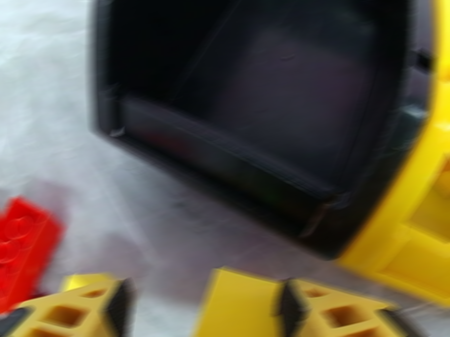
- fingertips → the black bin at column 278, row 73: 11.8cm
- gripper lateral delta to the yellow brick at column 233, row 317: 0.9cm to the right
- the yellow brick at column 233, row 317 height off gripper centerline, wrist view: 1.3cm down
